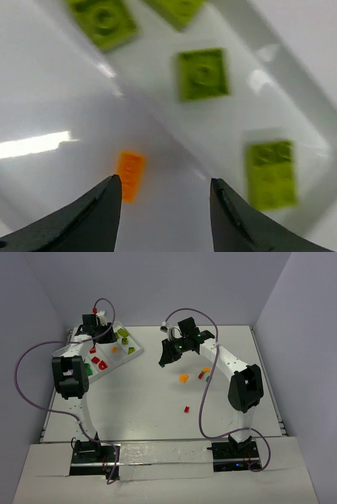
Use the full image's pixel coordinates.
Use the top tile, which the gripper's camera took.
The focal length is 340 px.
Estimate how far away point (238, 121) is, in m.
0.243
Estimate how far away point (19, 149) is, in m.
0.210
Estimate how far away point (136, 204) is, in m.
0.228
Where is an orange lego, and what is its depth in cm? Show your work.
Pixel: (130, 175)
Edge pixels: (116, 174), (140, 181)
Apparent size = √((140 - 116)² + (181 - 174)²) = 25 px
Real size ≈ 1.5 cm
Depth = focal length · real size / apparent size = 340 · 1.5 / 25 = 20.4 cm
